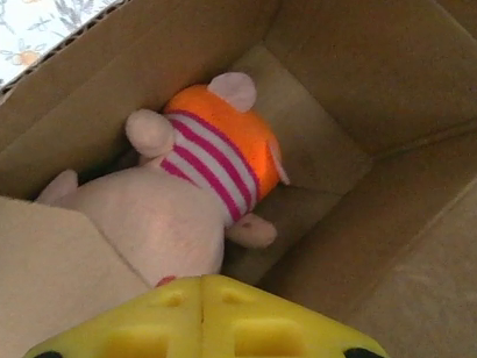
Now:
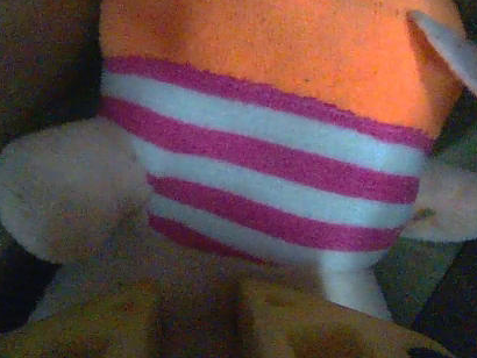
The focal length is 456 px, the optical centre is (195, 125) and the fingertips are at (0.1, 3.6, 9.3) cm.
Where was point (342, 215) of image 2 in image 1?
[234, 195]
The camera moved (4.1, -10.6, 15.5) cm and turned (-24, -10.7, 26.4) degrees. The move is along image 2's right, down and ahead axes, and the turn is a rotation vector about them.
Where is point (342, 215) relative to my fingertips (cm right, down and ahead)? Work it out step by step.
Match in image 1: (234, 195)
Lens distortion: small
Corrected for the turn = (234, 195) rotated by (24, 10.7, -26.4) degrees = (307, -42)
Disparity in y = -42 − 215 = -257 px
Pixels from centre = -42 − 125 = -167 px
Depth = (focal length × move down − pixels from centre × move ahead) ÷ disparity = (456 × (-10.6) − (-167) × 15.5) ÷ (-257) = (-4833.6 − (-2588.5)) ÷ (-257) = -2245.1 ÷ (-257) = 8.7 cm
Right of the camera = (x − centre x) × depth ÷ focal length = (342 − 195) × 8.7 ÷ 456 = 2.8 cm
Down from the camera = (y − centre y) × depth ÷ focal length = (215 − 125) × 8.7 ÷ 456 = 1.7 cm
From the fingertips = (right, down, depth) − fingertips = (2.8, 1.7, 8.7) − (0.1, 3.6, 9.3) = (2.7, -1.9, -0.6) cm
Would the fingertips close on that exact spot? no
